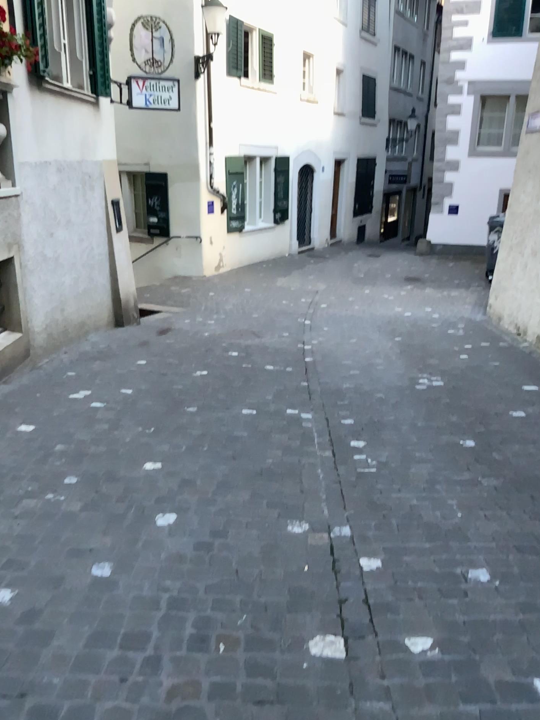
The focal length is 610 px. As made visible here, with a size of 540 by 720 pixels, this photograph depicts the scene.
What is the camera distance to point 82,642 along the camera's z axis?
194 centimetres

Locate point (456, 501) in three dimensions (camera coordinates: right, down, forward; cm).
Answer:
(93, 71, 307)

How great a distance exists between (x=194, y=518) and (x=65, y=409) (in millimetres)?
1896

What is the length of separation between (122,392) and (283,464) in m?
1.79

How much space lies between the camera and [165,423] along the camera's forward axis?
417 centimetres

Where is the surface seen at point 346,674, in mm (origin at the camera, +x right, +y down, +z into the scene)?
(232, 951, 1871)

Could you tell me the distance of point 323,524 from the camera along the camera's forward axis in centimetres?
284

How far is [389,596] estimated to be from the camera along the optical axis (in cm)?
227

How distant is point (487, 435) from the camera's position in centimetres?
408

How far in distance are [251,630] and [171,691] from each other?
371 millimetres

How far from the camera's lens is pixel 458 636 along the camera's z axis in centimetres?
204

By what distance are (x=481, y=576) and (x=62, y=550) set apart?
1.67 m

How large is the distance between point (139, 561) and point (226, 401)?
2.40 meters

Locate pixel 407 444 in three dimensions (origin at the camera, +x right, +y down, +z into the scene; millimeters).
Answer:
(879, 540, 3947)

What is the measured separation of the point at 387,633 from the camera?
6.78ft

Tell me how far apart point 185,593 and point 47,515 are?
2.95 feet

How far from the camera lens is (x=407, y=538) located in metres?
2.70

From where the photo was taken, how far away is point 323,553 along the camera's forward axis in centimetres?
258
